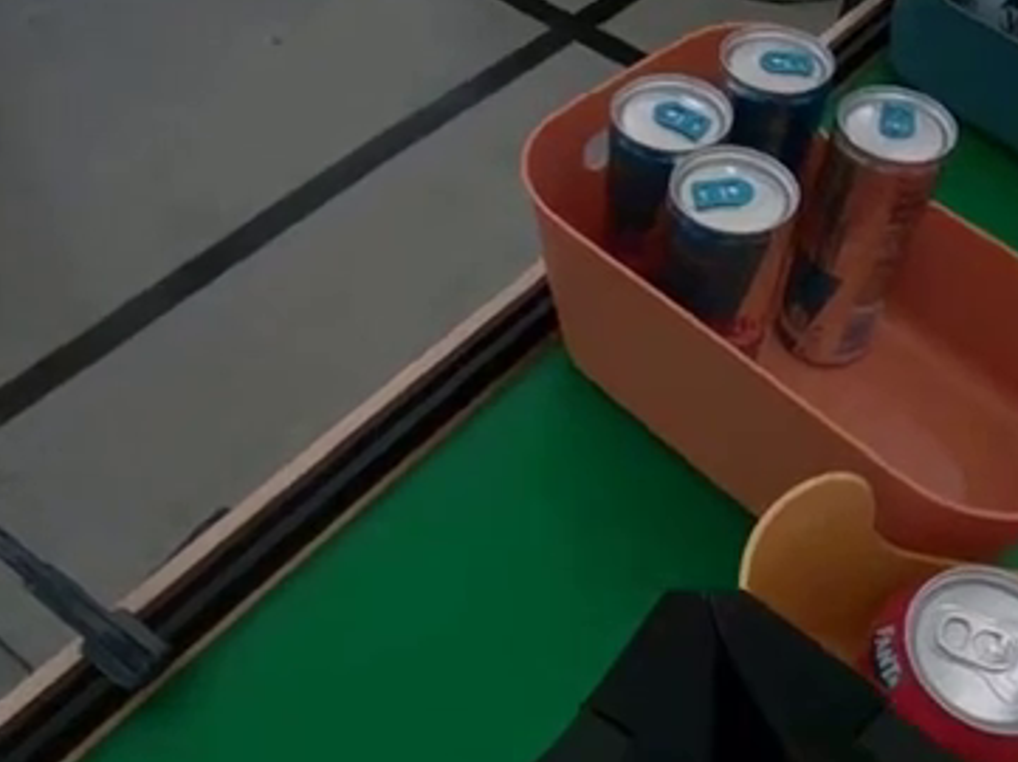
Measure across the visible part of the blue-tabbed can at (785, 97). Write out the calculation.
Physical size ≈ 4.5 cm
Edge pixels: (727, 79), (821, 108)
Size in pixels = √((821 - 727)² + (108 - 79)²) = 98 px
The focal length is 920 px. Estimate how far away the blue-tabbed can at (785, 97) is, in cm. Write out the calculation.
Distance from the camera = focal length × physical size / size in pixels = 920 × 4.5 / 98 = 42.2 cm
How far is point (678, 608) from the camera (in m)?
0.098
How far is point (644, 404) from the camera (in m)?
0.438
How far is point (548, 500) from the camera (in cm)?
44.7
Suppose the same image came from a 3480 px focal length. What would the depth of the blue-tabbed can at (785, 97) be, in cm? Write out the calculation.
Distance from the camera = focal length × physical size / size in pixels = 3480 × 4.5 / 98 = 159.8 cm
